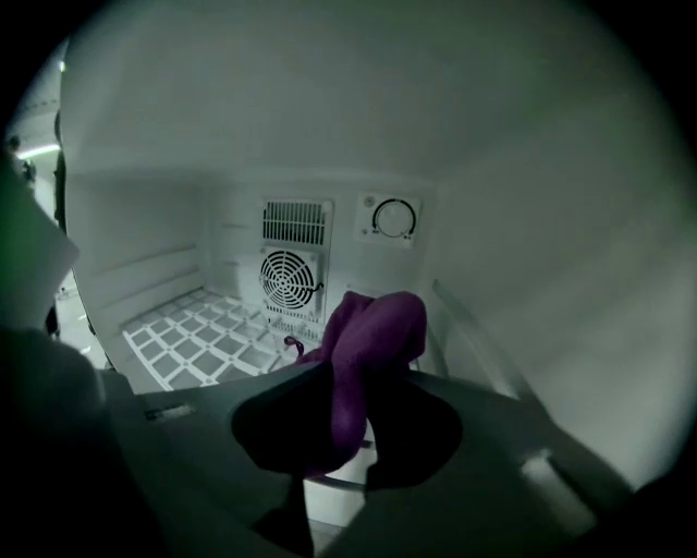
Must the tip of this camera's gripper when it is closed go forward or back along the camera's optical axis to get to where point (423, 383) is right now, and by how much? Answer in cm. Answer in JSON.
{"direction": "back", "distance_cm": 4.0}

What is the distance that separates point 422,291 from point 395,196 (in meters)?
0.093

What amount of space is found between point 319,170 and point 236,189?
12.2cm

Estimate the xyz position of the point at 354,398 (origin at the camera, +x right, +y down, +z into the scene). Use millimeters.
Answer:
(2, 65, 79)

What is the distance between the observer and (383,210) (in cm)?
14.5

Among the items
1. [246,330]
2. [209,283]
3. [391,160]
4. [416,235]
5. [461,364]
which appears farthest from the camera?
[209,283]

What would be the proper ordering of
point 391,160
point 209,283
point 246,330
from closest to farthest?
point 391,160
point 246,330
point 209,283

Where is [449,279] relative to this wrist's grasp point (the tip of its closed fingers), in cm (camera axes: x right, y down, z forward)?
(8.5, -5.4, 1.4)

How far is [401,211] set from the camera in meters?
0.142

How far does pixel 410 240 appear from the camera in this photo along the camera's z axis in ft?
0.482

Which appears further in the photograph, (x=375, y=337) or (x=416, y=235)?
(x=416, y=235)

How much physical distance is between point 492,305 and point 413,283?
0.294ft

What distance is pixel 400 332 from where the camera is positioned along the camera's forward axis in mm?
87

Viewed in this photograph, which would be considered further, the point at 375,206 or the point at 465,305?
the point at 375,206

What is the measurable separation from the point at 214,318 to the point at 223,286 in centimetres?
7.4

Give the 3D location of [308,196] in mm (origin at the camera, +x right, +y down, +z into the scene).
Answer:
(-44, -87, 157)

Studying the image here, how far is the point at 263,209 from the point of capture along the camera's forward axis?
0.571 ft

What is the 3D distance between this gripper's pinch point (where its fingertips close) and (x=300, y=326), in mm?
106

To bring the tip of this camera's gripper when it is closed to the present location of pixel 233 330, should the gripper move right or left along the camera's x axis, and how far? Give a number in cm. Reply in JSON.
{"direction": "left", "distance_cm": 13.5}

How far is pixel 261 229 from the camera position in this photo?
0.598 ft

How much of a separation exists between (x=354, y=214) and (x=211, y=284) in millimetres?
270

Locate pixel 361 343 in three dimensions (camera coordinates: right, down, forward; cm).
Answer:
(0.5, 3.5, 8.7)

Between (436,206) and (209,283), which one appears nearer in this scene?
(436,206)

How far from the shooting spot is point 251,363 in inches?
5.21

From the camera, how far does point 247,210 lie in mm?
180

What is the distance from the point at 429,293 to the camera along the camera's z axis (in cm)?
14.6

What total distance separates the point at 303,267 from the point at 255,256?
0.246 feet
